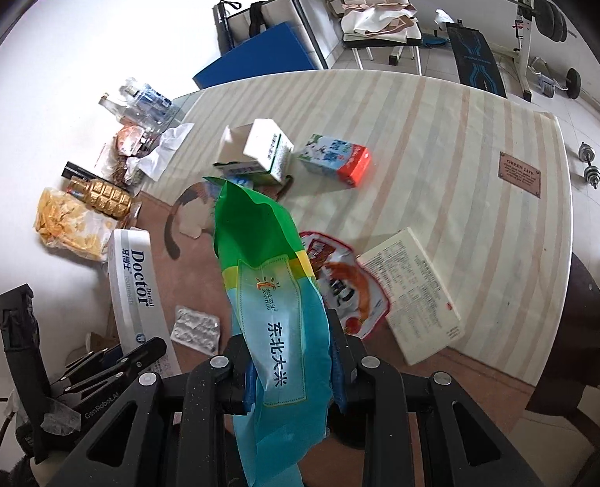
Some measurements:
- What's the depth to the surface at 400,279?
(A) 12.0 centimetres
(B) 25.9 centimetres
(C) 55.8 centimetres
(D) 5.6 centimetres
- (B) 25.9 centimetres
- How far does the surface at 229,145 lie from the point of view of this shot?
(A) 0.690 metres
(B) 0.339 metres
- (B) 0.339 metres
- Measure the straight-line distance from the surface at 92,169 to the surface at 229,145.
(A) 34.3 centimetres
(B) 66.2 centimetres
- (B) 66.2 centimetres
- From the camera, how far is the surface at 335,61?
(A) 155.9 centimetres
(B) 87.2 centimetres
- (A) 155.9 centimetres
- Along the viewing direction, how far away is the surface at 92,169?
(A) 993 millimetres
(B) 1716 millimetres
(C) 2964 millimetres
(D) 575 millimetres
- (D) 575 millimetres
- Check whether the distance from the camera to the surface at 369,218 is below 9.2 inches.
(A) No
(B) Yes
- (A) No
